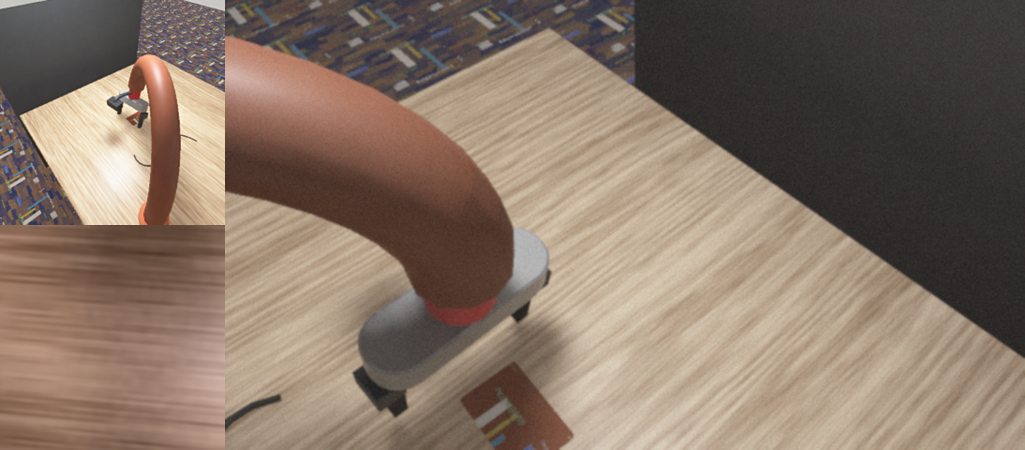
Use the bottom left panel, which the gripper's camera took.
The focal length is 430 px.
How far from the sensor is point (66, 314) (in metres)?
0.163

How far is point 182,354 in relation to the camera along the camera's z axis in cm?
15.6

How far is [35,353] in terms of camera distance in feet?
0.546

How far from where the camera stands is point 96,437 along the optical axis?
0.164 meters

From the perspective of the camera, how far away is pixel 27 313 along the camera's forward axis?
16.6 centimetres

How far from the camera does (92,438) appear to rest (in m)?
0.165

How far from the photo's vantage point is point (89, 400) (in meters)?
0.164
